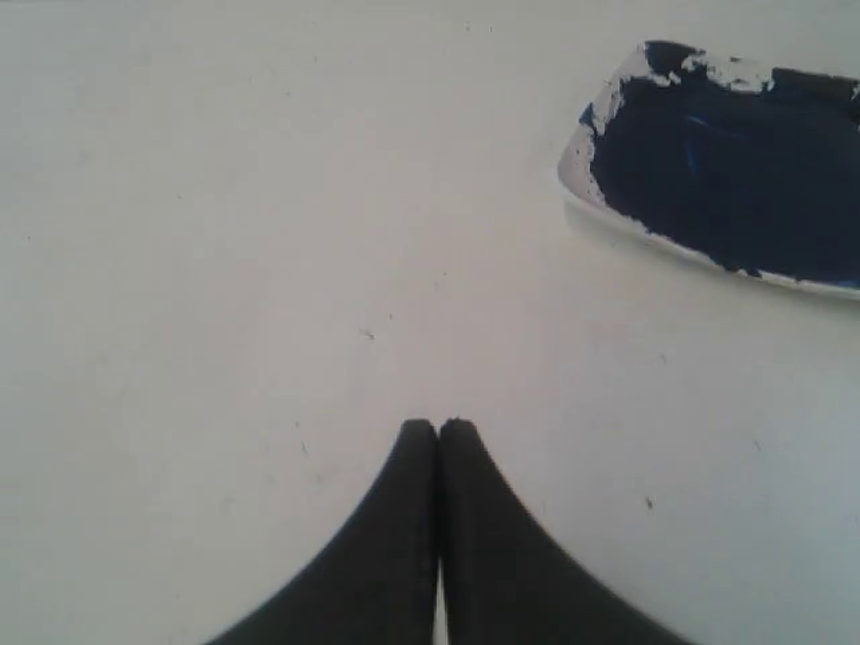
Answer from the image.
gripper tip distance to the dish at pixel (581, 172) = 31.2 cm
